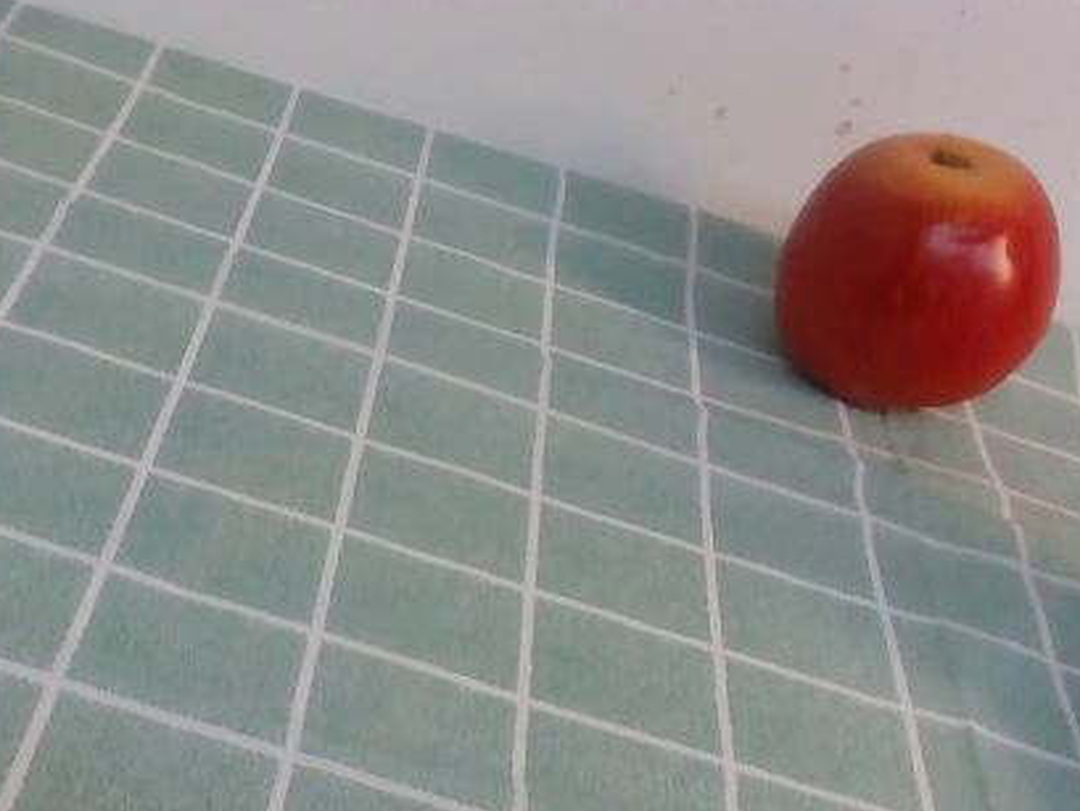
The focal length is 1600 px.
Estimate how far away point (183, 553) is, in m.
0.349
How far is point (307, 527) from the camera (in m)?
0.369
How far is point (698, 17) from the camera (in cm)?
52.7
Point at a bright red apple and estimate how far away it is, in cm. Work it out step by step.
Position in the image: (917, 270)
Edges: (917, 136), (917, 408)
Apparent size = 408 − 136 = 272 px
Physical size ≈ 7.8 cm
Distance = focal length × physical size / apparent size = 1600 × 7.8 / 272 = 45.9 cm
